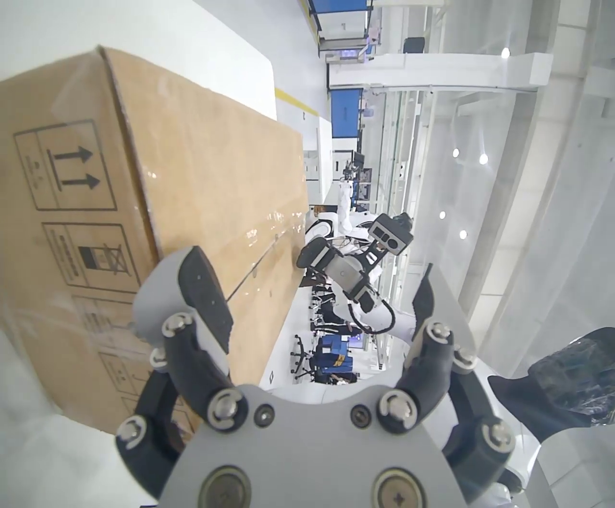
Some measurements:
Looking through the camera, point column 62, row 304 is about 4.5 inches away.
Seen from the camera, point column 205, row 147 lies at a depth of 4.7 inches.
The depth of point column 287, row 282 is 12.3 inches.
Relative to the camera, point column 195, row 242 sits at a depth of 4.6 inches.
